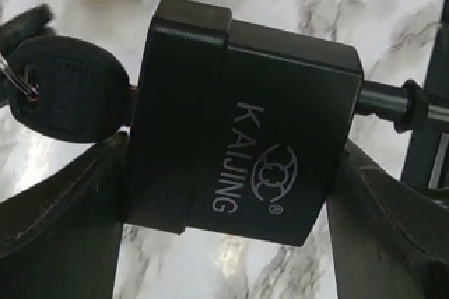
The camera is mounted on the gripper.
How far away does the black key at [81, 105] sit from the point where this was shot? It's 5.0 in away.
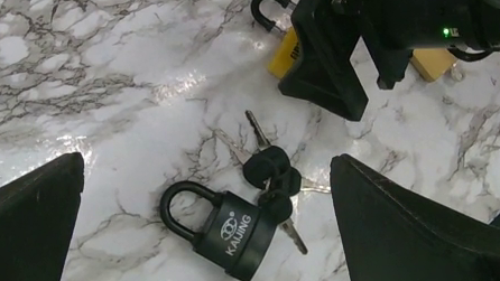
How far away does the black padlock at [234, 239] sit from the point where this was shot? It's 12.9 in away.
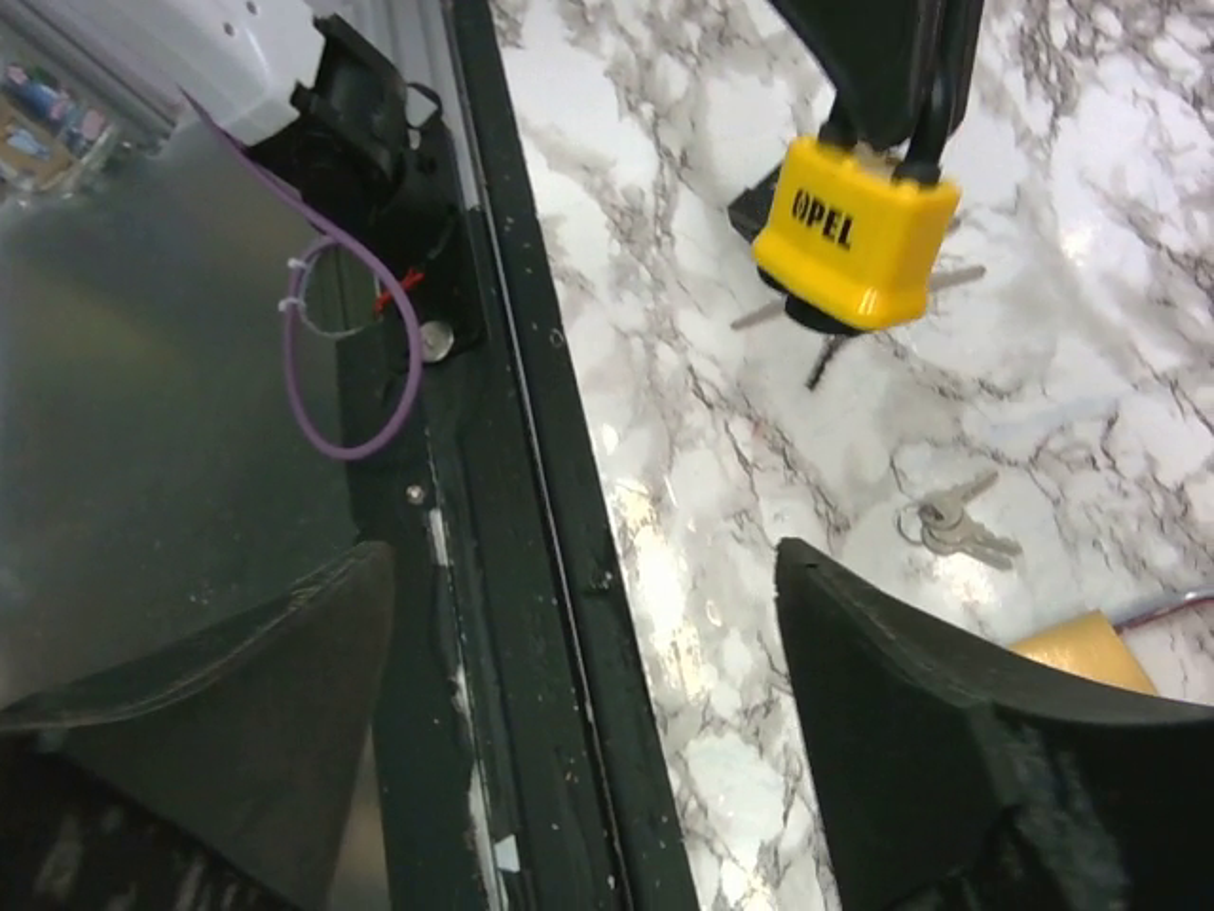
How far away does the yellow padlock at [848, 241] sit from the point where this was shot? It's 7.0 in away.
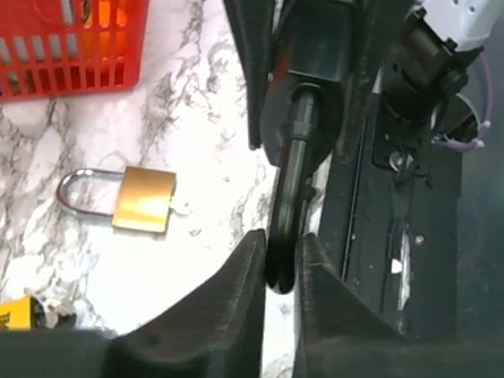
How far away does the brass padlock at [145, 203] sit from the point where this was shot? It's 20.0 in away.
